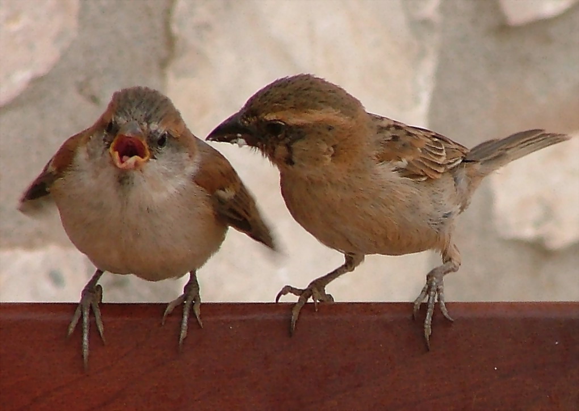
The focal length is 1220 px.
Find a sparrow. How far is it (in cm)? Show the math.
Pixel: (368, 178)
Endpoints: (226, 120), (458, 212)
Size in pixels = sqrt((458 - 226)^2 + (212 - 120)^2) = 250 px
True size ≈ 9.3 cm
Distance from the camera = focal length * true size / size in pixels = 1220 * 9.3 / 250 = 45.4 cm
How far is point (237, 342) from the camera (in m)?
0.398
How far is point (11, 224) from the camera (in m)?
0.524
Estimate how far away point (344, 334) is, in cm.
40.1
